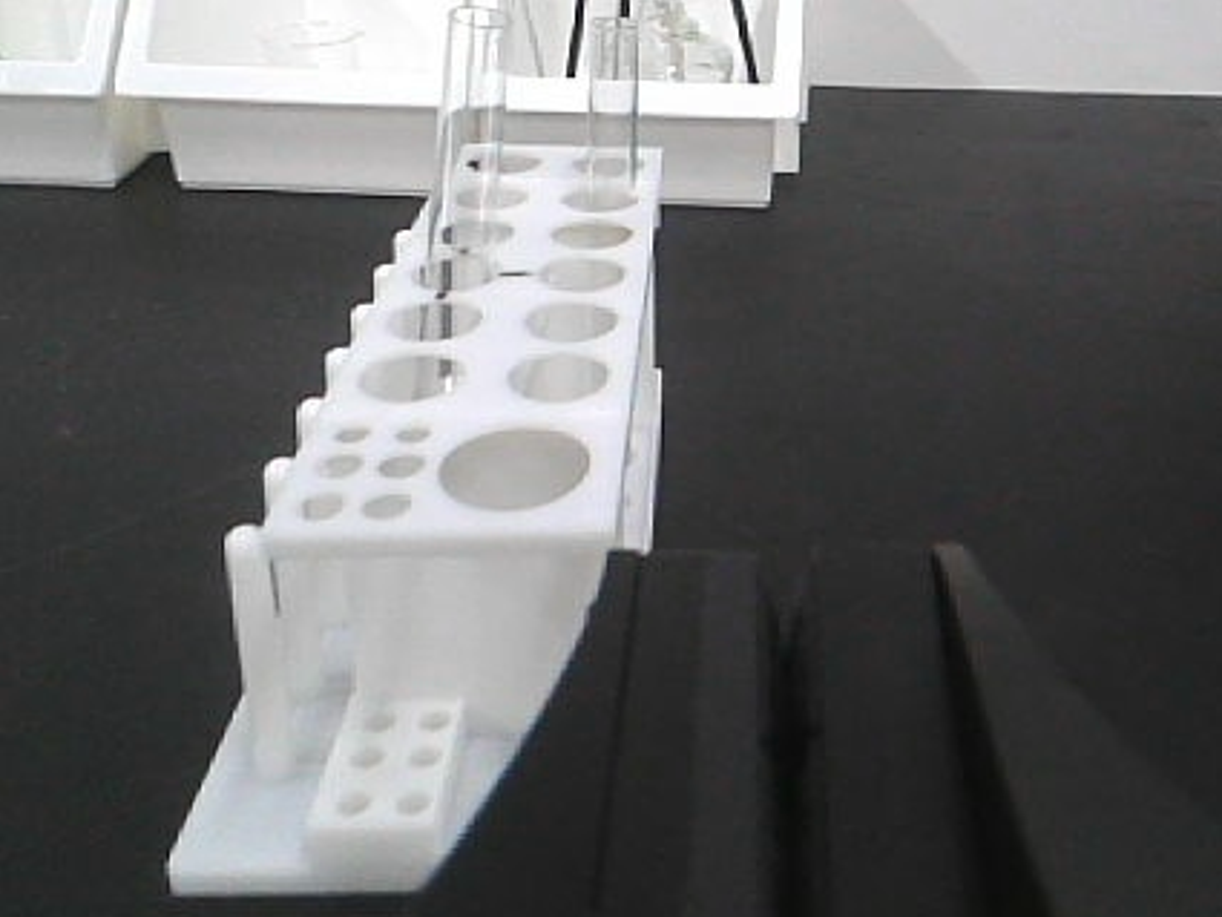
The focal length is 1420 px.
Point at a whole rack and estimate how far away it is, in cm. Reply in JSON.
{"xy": [478, 467], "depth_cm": 30.3}
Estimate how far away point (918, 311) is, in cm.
58.3
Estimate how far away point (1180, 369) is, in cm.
54.5
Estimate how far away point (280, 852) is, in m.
0.310
